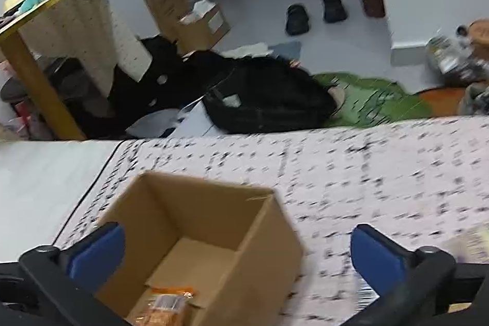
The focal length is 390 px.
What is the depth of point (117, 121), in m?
1.512
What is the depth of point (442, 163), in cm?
34.9
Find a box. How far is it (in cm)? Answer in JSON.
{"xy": [227, 242], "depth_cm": 37.1}
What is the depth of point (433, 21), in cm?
116.2
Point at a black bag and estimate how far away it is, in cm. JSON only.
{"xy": [264, 95], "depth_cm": 113.4}
